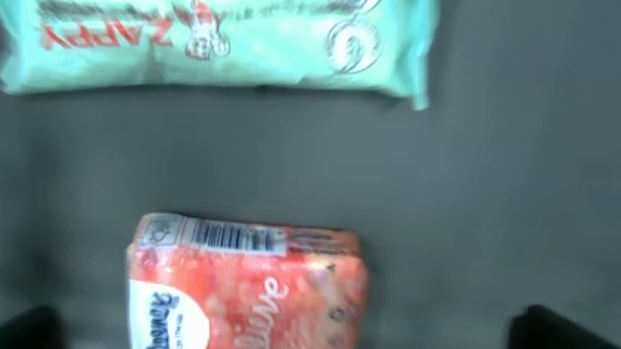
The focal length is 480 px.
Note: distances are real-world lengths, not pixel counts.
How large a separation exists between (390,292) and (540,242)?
5.6 cm

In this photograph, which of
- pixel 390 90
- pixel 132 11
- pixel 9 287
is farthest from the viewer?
pixel 9 287

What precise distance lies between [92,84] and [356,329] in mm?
113

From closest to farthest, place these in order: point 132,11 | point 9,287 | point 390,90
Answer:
point 132,11 → point 390,90 → point 9,287

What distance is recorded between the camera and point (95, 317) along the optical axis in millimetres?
177

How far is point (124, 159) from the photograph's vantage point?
15.5 centimetres

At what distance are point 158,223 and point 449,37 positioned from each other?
109 millimetres

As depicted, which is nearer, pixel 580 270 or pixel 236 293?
pixel 236 293

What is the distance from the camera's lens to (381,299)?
0.176m

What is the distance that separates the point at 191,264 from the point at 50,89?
2.58 inches

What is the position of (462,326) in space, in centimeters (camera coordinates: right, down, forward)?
(5.6, 5.7, 18.1)

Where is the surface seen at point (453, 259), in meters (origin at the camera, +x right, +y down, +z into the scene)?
(0.050, 0.030, 0.172)

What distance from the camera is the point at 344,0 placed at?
5.12 inches

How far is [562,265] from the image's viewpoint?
0.574ft

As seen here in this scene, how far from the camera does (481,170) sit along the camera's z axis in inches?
6.32

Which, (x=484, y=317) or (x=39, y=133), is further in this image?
(x=484, y=317)

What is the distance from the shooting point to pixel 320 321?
0.511 ft

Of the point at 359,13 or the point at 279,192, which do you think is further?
the point at 279,192

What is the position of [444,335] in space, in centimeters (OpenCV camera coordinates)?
(5.0, 6.0, 18.2)

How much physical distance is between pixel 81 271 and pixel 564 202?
0.171 m

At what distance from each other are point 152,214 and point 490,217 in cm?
11.5

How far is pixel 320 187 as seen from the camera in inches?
6.31

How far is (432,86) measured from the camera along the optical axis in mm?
150
